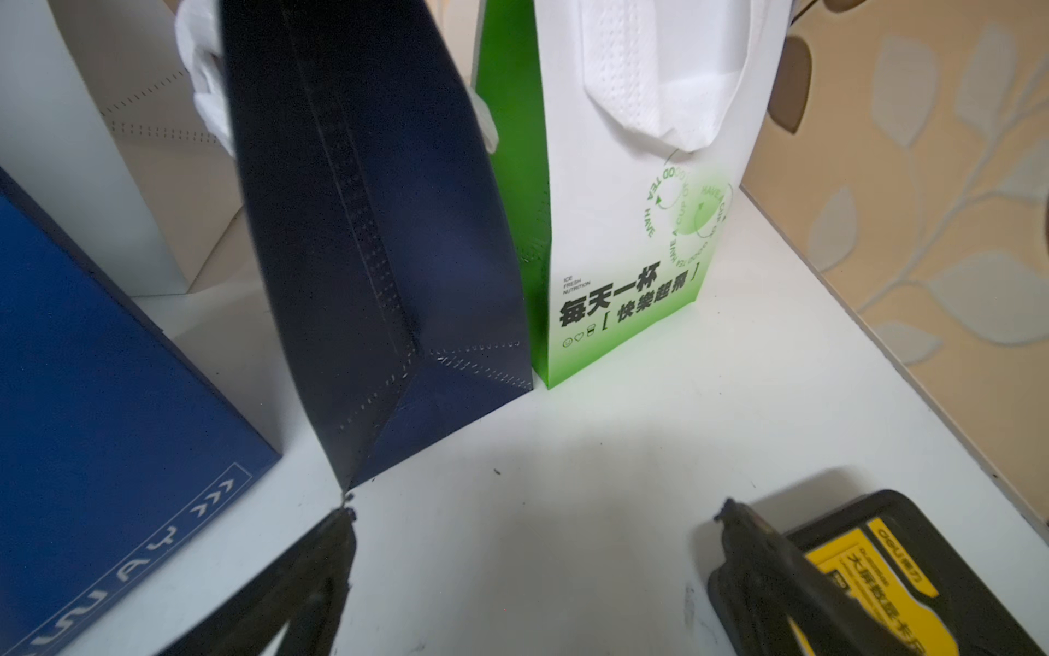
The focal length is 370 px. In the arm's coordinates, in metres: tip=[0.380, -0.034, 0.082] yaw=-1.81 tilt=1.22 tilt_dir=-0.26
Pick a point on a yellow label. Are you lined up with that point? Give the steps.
Yellow label: pixel (876, 525)
Going straight down, the gripper lands at: (528, 588)
Error right in the picture ≈ 0.137 m
Error up in the picture ≈ 0.017 m
Picture right, in the arm's axes = (cos(yaw), sin(yaw)) = (cos(-1.81), sin(-1.81)) = (-0.237, -0.972)
Picture up, in the arm's axes = (-sin(yaw), cos(yaw)) = (0.972, -0.237)
Move = error right × picture right + error up × picture up = 0.137 × (-0.237, -0.972) + 0.017 × (0.972, -0.237) = (-0.016, -0.137) m
Goal = tip + move = (0.380, -0.034) + (-0.016, -0.137) = (0.364, -0.171) m
Distance to move = √((-0.016)² + (-0.137)²) = 0.138 m
Lined up (within 0.02 m)? 0.138 ≥ 0.02, so no
